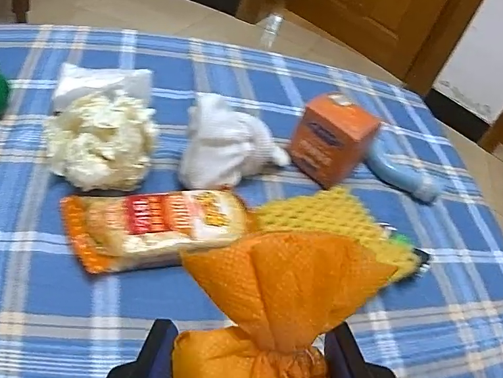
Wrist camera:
<question>Please tell me how long the snack packet @ (146, 229) is. Roughly is fine.</question>
<answer>The estimated length of the snack packet @ (146, 229) is 10 cm.</answer>
<question>What depth would a depth sensor at the camera report for the snack packet @ (146, 229)? Roughly is fine.</question>
<answer>The range from the camera to the snack packet @ (146, 229) is 20 cm.</answer>
<question>Give the depth of the orange box relative to the camera. Roughly is fine.</question>
<answer>As far as I can tell, the orange box is 26 cm from the camera.</answer>
